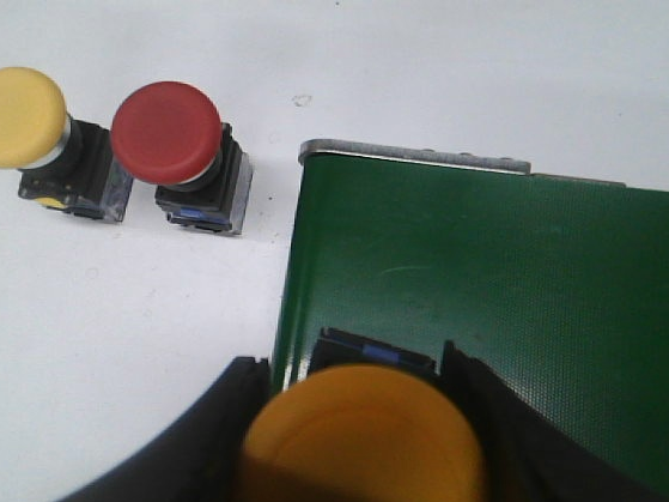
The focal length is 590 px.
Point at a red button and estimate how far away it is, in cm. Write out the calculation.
Pixel: (165, 128)
Endpoints: (111, 132), (220, 132)
Size in the image = 220 - 111 = 109 px
True size ~ 3.8 cm
Depth = focal length * true size / size in the image = 590 * 3.8 / 109 = 20.6 cm
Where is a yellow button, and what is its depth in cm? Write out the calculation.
Pixel: (16, 102)
Endpoints: (18, 67), (18, 167)
Size in the image = 167 - 67 = 100 px
True size ~ 3.7 cm
Depth = focal length * true size / size in the image = 590 * 3.7 / 100 = 21.8 cm
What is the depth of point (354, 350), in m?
0.124
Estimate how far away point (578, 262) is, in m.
0.197
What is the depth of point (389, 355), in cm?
12.1
